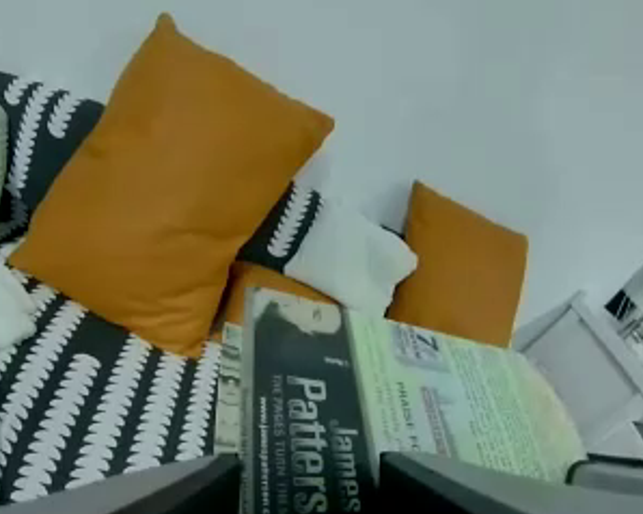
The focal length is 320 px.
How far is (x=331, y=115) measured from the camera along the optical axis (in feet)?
2.198

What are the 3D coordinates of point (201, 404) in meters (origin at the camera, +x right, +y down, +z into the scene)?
(-0.198, 0.240, 0.480)

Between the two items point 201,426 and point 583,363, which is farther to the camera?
point 583,363

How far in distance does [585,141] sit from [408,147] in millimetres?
536

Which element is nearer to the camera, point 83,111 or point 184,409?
point 184,409

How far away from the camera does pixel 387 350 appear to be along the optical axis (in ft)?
0.456

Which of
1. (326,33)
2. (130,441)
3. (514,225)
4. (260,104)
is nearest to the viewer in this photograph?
(130,441)

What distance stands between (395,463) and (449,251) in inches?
27.60

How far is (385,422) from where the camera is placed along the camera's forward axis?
0.387 feet

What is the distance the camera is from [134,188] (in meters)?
0.451

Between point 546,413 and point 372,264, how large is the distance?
1.695 feet

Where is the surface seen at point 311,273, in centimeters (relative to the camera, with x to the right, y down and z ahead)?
(-2.0, 3.3, 67.7)

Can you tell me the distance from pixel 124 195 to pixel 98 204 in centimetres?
4.6

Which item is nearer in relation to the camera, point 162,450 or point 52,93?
point 162,450

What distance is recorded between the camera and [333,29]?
58.0 centimetres

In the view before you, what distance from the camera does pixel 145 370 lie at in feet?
1.547

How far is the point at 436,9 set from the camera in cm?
57.2

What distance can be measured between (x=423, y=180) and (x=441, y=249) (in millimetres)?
176

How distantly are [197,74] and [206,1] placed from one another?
0.200 meters

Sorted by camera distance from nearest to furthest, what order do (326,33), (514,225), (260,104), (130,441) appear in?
(130,441), (260,104), (326,33), (514,225)

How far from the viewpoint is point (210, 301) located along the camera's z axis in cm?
55.1

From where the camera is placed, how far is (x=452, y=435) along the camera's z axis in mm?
128

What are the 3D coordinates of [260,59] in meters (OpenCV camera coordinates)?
(-0.118, -0.391, 0.593)
